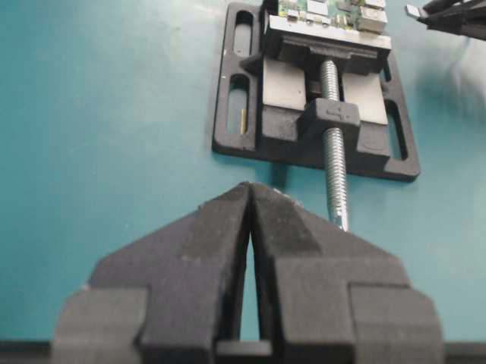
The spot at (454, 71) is 0.00 m above the table.
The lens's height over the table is 0.28 m.
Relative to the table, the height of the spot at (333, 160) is 0.04 m.
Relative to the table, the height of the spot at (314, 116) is 0.05 m.
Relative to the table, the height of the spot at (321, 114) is 0.05 m.
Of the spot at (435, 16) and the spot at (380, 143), the spot at (435, 16) is higher.
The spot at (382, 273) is 0.22 m above the table.
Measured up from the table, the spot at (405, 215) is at 0.00 m.
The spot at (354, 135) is 0.04 m above the table.
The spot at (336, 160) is 0.05 m above the table.
